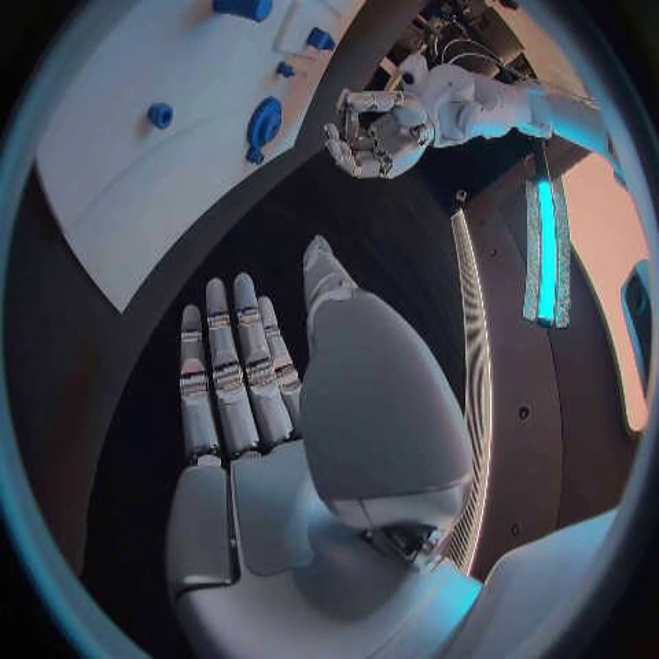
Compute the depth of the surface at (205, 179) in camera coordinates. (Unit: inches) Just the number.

6.2

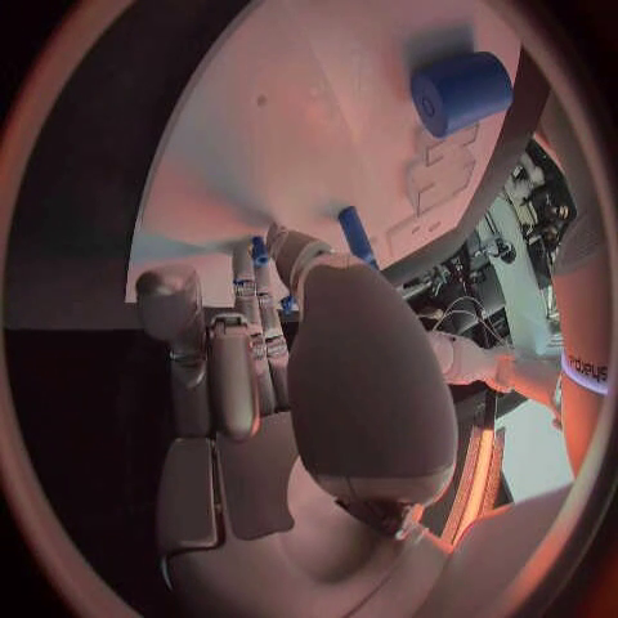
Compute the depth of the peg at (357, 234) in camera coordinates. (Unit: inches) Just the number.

4.8

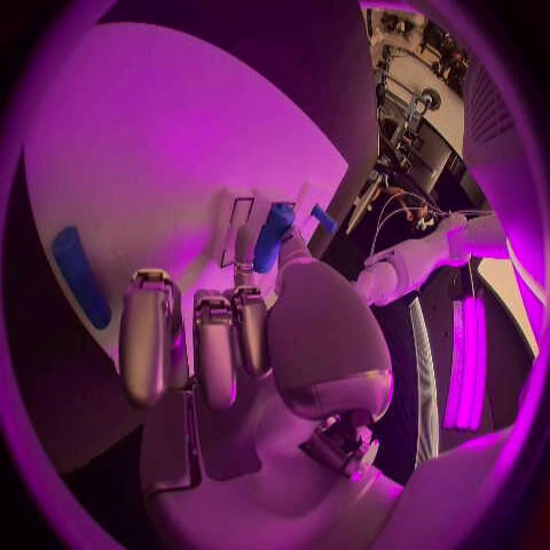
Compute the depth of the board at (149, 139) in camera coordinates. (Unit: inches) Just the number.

1.9

